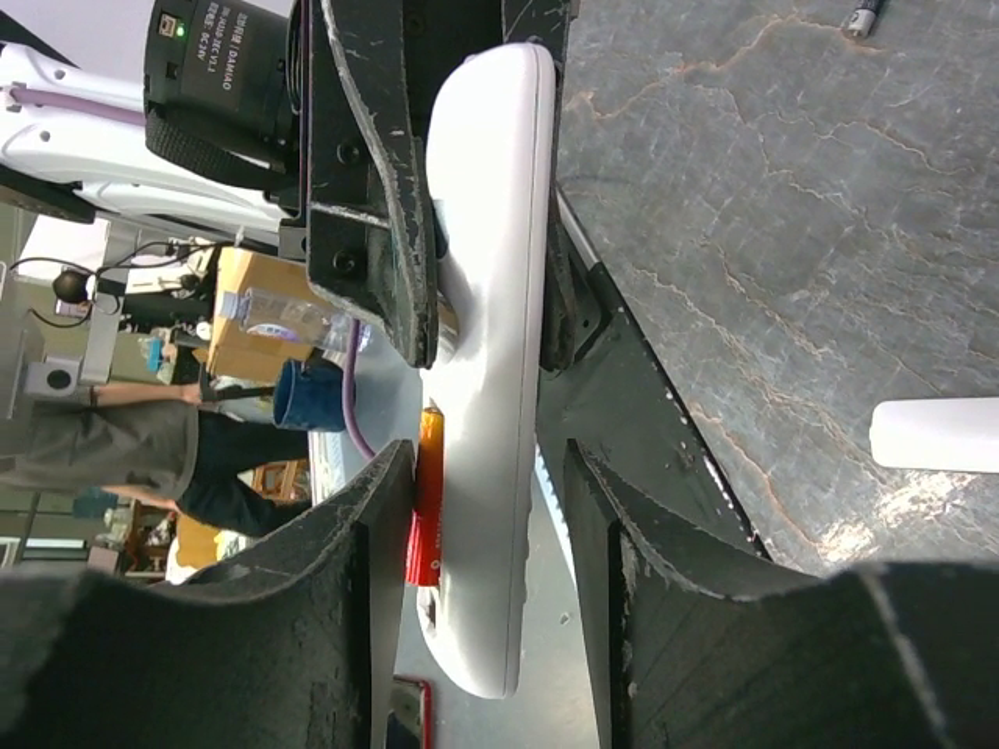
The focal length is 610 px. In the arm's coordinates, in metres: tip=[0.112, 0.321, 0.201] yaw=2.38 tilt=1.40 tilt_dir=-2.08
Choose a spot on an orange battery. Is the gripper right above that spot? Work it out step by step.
Orange battery: at (425, 531)
Spot straight below the gripper: (875, 514)
Offset right in the picture ≈ -0.004 m
Offset up in the picture ≈ -0.020 m
Picture right, in the arm's axes = (cos(yaw), sin(yaw)) = (cos(2.38), sin(2.38)) = (-0.724, 0.690)
Picture up, in the arm's axes = (-sin(yaw), cos(yaw)) = (-0.690, -0.724)
Move = offset right * picture right + offset up * picture up = -0.004 * (-0.724, 0.690) + (-0.020) * (-0.690, -0.724) = (0.017, 0.012) m
Target = tip + move = (0.112, 0.321) + (0.017, 0.012) = (0.129, 0.333) m
Length of the move = sqrt(0.017^2 + 0.012^2) = 0.021 m
Lined up (within 0.02 m)? 0.021 >= 0.02, so no
